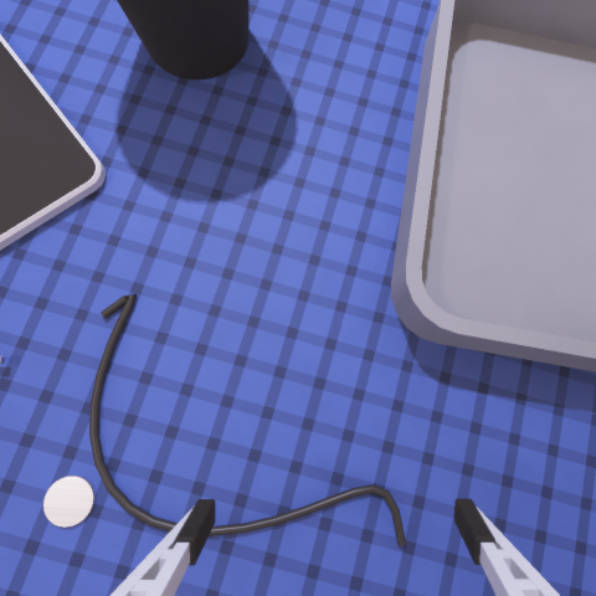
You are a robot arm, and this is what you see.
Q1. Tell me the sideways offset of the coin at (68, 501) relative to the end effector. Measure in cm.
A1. 11.5 to the left

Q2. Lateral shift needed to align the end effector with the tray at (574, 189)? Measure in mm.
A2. 134 to the right

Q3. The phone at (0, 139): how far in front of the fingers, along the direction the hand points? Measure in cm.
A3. 9.3

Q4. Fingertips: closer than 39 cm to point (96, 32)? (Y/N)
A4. Y.

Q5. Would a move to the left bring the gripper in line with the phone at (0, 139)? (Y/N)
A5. Y.

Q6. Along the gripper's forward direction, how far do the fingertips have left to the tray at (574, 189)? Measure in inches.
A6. 4.6

